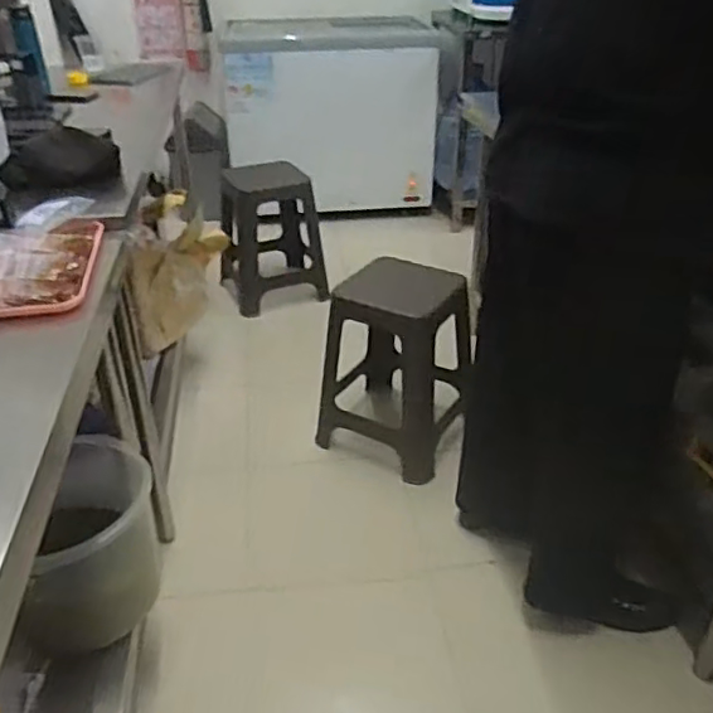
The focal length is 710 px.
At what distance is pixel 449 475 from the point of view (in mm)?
1794

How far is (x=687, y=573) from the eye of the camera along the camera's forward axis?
1.34m

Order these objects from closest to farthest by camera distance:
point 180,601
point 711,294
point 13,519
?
point 13,519 < point 711,294 < point 180,601

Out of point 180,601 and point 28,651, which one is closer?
point 28,651

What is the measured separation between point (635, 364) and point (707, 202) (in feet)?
1.05

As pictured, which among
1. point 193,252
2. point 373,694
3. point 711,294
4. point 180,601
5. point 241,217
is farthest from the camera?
point 241,217

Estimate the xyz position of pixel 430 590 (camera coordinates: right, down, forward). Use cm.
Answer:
(15.8, 50.2, 151.6)

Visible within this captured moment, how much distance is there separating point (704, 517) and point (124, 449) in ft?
3.58

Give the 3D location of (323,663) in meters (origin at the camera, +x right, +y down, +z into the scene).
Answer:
(-0.067, 0.617, 1.421)

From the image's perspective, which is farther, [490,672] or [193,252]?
[193,252]

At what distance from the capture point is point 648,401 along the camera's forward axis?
51.39 inches

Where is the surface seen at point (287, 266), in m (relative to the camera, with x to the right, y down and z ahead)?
(-0.272, -0.357, 2.801)

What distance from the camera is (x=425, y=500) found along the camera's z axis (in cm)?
176.4

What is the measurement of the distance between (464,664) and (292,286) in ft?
5.25

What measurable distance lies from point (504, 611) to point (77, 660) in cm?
79.6

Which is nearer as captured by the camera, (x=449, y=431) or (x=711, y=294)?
(x=711, y=294)

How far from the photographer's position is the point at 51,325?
91.3 centimetres

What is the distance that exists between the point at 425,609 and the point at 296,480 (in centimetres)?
50.9

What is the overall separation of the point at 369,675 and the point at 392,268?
36.96 inches

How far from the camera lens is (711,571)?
4.246 ft

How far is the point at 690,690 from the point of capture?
1.34 m

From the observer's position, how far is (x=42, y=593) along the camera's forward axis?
1.12m

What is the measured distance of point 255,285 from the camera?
2.56m
